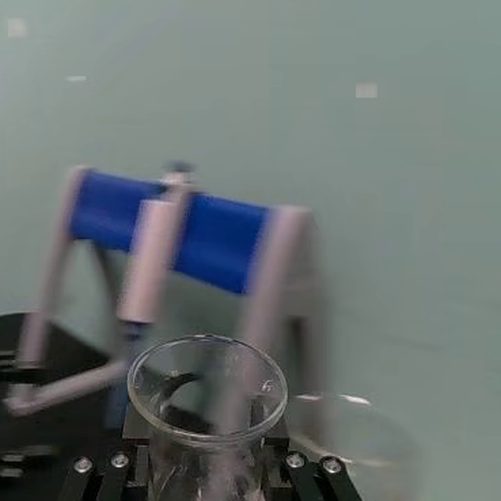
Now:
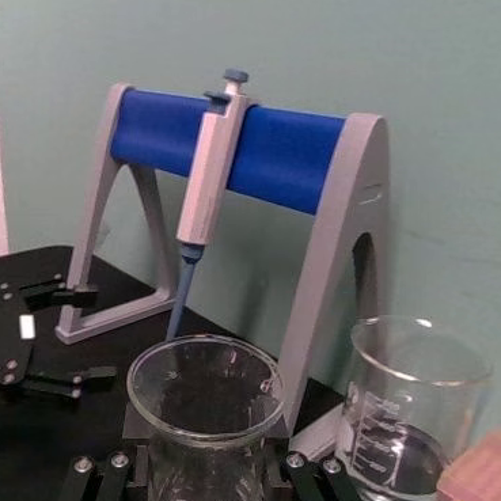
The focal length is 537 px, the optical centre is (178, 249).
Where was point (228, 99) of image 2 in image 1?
[168, 188]
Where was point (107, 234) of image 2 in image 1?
[68, 304]
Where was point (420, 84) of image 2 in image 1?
[348, 177]
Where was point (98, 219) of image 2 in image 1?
[54, 293]
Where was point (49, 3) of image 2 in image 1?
[20, 84]
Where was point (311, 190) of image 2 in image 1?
[247, 275]
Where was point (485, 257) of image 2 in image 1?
[411, 337]
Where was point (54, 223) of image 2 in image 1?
[18, 291]
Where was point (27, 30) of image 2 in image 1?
out of view
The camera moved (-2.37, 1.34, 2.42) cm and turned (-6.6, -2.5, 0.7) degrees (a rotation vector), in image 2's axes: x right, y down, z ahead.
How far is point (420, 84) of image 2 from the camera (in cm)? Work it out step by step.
Same point in image 1: (348, 177)
Lens distortion: small
With the camera's turn undone = (348, 177) rotated by (6.6, 2.5, -0.7) degrees = (377, 109)
Shift in x = 377 − 420 = -43 px
Pixels from centre = 377 − 178 = 199 px
Depth = (focal length × move right − pixels from centre × move ahead) / shift = (537 × (-2.37) − 199 × 2.42) / (-43) = (-1272.69 − 481.58) / (-43) = -1754.27 / (-43) = 40.8 cm
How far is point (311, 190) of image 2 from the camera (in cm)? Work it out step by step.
Same point in image 1: (247, 275)
Lens distortion: small
With the camera's turn undone = (247, 275) rotated by (6.6, 2.5, -0.7) degrees = (271, 212)
Shift in x = 271 − 311 = -40 px
Pixels from centre = 271 − 178 = 93 px
Depth = (focal length × move right − pixels from centre × move ahead) / shift = (537 × (-2.37) − 93 × 2.42) / (-40) = (-1272.69 − 225.06) / (-40) = -1497.75 / (-40) = 37.4 cm
